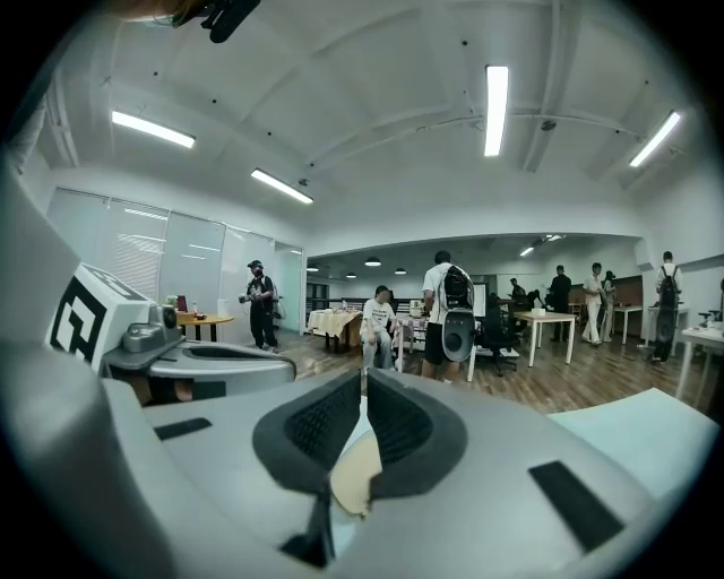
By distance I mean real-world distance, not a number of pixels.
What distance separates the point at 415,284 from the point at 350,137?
4.393 m

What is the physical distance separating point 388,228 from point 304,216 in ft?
7.980

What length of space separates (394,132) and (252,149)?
2.453 meters

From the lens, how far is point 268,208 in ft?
11.309

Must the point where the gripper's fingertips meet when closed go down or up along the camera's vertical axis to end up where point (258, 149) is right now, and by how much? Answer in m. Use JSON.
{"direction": "up", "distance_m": 2.351}

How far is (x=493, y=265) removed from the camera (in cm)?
475.5

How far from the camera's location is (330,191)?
12.405 ft

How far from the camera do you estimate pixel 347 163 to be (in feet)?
9.659

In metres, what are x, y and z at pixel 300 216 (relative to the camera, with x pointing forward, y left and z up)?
(4.233, 1.606, 1.894)

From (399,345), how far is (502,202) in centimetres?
300.7

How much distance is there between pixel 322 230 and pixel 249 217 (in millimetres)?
1794

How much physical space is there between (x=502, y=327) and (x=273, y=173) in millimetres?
5022

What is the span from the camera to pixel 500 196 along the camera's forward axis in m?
2.322

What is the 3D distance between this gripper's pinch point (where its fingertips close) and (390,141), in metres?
3.465

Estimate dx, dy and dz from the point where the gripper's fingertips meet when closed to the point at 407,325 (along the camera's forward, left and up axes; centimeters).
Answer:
(193.2, -58.9, -41.3)

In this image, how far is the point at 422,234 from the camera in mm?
3028

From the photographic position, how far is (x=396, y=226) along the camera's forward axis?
129.32 inches

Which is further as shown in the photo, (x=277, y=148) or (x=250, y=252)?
(x=250, y=252)

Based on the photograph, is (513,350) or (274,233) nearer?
(513,350)

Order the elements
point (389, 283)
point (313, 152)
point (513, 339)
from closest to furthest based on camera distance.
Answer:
point (513, 339)
point (313, 152)
point (389, 283)

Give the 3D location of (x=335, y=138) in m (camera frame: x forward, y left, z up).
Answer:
(2.352, 0.428, 2.539)

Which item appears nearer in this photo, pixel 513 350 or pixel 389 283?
pixel 513 350

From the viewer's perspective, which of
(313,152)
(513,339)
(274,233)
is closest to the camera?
(513,339)

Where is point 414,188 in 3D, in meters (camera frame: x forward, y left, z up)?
(3.079, -1.088, 2.000)

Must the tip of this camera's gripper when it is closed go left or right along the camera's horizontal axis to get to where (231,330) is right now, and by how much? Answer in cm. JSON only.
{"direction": "left", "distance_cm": 244.9}

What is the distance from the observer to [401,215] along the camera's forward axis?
3240 millimetres

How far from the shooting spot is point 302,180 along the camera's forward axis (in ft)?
7.396
